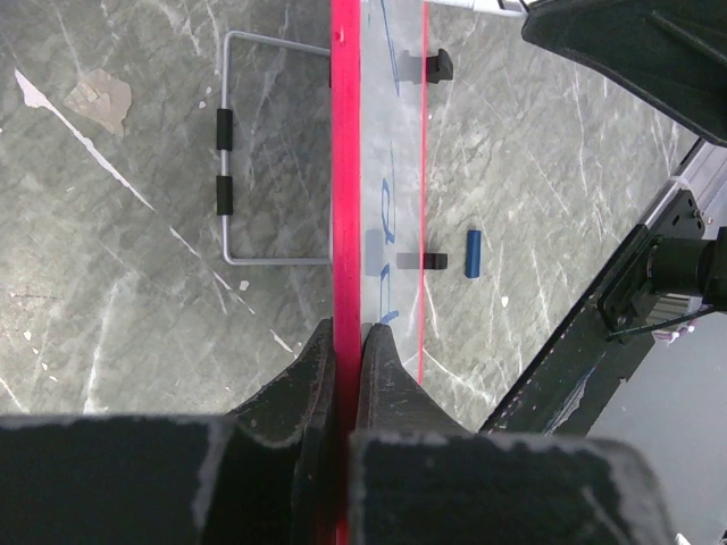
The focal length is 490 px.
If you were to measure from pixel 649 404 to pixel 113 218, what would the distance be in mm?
600

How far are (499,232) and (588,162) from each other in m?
0.140

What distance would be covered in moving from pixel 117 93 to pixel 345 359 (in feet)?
0.876

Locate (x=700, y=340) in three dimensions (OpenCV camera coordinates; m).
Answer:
(0.439, 0.088, 0.619)

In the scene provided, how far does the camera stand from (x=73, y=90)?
0.285 metres

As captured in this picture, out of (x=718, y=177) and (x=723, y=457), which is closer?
(x=718, y=177)

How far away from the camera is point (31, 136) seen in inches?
10.96

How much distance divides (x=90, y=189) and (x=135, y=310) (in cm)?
7.8

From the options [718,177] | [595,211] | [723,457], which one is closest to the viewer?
[595,211]

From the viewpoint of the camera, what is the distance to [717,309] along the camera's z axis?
0.466 meters

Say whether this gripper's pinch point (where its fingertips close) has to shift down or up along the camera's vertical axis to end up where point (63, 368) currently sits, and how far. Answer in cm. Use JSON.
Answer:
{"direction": "down", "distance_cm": 3.9}

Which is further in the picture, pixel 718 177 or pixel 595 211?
pixel 718 177

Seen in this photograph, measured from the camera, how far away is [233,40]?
1.060ft

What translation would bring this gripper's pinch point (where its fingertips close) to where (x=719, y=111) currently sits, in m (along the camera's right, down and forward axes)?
(0.117, -0.070, 0.005)

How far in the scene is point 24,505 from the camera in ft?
0.102

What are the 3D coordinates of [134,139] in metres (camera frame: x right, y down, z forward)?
(-0.139, -0.081, 0.302)

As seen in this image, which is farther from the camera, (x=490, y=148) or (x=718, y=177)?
(x=718, y=177)

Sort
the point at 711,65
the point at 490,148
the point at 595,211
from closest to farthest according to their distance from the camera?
the point at 711,65, the point at 490,148, the point at 595,211

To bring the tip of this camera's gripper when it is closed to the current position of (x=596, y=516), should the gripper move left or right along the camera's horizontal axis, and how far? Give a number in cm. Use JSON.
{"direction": "right", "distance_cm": 1.6}

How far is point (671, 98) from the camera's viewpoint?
0.157m

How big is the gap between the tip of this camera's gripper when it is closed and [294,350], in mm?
223

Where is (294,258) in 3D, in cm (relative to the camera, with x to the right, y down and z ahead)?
(-4.9, -1.0, 35.4)

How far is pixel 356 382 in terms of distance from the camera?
94mm

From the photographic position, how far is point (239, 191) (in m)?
0.333

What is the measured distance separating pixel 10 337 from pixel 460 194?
33.4cm

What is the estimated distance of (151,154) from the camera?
12.11 inches
